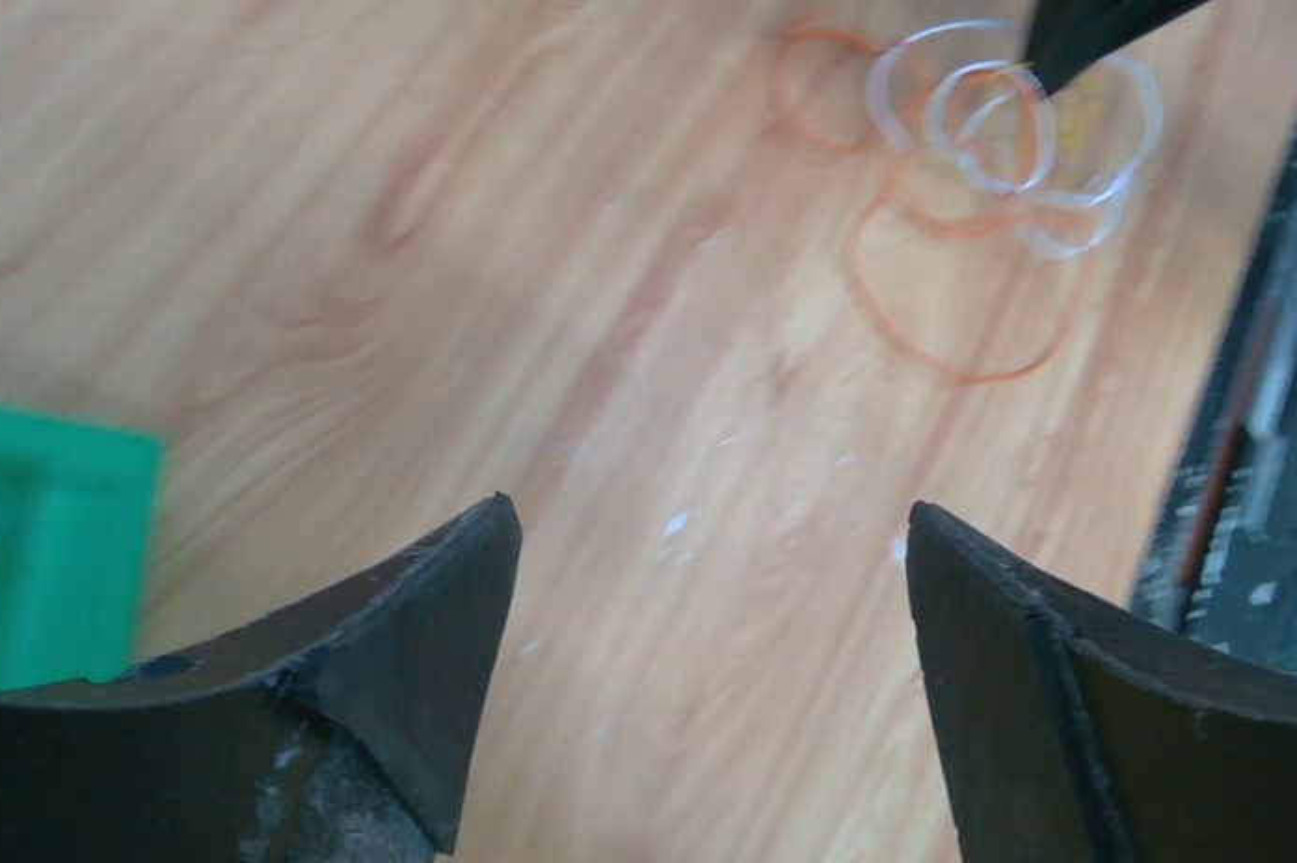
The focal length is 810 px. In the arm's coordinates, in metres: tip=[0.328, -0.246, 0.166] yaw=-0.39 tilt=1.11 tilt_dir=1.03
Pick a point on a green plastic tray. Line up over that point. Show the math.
Green plastic tray: at (36, 482)
Spot straight below the gripper: (575, 549)
Offset right in the image ~ -0.153 m
Offset up in the image ~ 0.012 m
Image right, in the arm's axes = (cos(yaw), sin(yaw)) = (cos(-0.39), sin(-0.39)) = (0.925, -0.380)
Image up, in the arm's axes = (-sin(yaw), cos(yaw)) = (0.380, 0.925)
Move = offset right * image right + offset up * image up = -0.153 * (0.925, -0.380) + 0.012 * (0.380, 0.925) = (-0.137, 0.069) m
Goal = tip + move = (0.328, -0.246) + (-0.137, 0.069) = (0.191, -0.177) m
Length of the move = sqrt((-0.137)**2 + 0.069**2) = 0.153 m
Lined up to begin with (within 0.02 m)? 0.153 >= 0.02, so no
